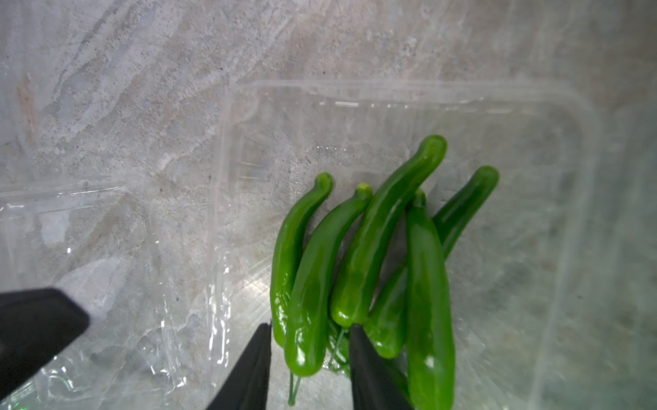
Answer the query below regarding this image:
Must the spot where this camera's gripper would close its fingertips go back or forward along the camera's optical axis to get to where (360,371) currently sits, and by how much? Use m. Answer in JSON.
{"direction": "back", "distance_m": 0.019}

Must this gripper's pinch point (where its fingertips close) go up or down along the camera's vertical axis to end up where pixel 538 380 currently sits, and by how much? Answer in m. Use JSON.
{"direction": "down", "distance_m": 0.041}

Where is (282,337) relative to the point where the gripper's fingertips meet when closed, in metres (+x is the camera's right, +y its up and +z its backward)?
(-0.020, -0.018, -0.032)

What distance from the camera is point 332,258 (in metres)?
0.12

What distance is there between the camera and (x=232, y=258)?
16.6cm

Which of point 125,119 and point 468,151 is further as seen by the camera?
point 125,119

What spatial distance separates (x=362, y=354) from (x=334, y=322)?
0.05 meters

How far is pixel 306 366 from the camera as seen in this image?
0.12 metres

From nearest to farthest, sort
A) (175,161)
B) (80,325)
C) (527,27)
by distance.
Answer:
(80,325)
(527,27)
(175,161)

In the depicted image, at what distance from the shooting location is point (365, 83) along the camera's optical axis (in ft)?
0.45

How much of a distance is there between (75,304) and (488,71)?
7.55 inches

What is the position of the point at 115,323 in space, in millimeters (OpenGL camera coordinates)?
(-171, -94, -195)

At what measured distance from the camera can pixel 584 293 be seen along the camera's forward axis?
121 mm

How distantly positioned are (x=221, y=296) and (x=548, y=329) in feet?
0.66

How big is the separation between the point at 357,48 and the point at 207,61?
4.02 inches

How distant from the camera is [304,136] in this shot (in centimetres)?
14.8

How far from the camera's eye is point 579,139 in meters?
0.12

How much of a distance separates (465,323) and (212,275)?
169 millimetres

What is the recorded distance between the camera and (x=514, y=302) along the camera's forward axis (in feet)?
0.42

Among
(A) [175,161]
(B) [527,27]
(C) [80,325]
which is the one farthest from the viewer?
(A) [175,161]

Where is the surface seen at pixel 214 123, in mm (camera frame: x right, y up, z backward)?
(-72, 53, -161)

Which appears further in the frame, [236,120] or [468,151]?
[236,120]

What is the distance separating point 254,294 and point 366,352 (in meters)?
0.11

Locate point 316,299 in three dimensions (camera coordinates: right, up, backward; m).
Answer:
(0.000, -0.045, -0.116)

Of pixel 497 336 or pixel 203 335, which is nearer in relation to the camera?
pixel 497 336

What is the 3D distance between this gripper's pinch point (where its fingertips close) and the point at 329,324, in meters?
0.03

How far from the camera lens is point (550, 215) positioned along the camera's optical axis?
12.2 cm
